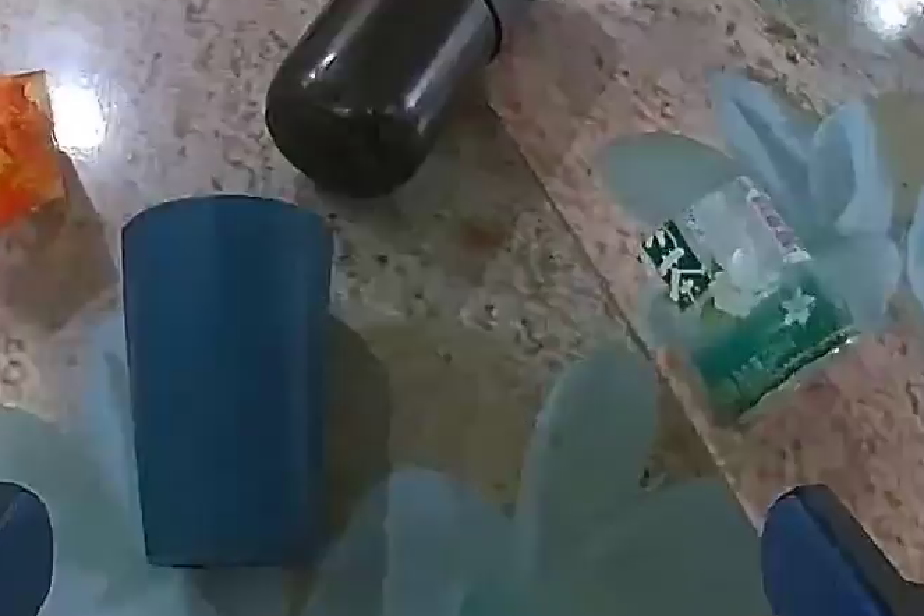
Starting your eye at the dark blue cup at (225, 280) in the image and moving it to the black cylinder at (364, 91), does your gaze move left or right?
Right.
Does nudging the black cylinder at (364, 91) toward the right edge of the picture mean closing in on the dark blue cup at (225, 280) sideways?
No.
Tearing strips off a print of this image starting at its top, which of the dark blue cup at (225, 280) or the black cylinder at (364, 91) is torn away first?
The black cylinder.
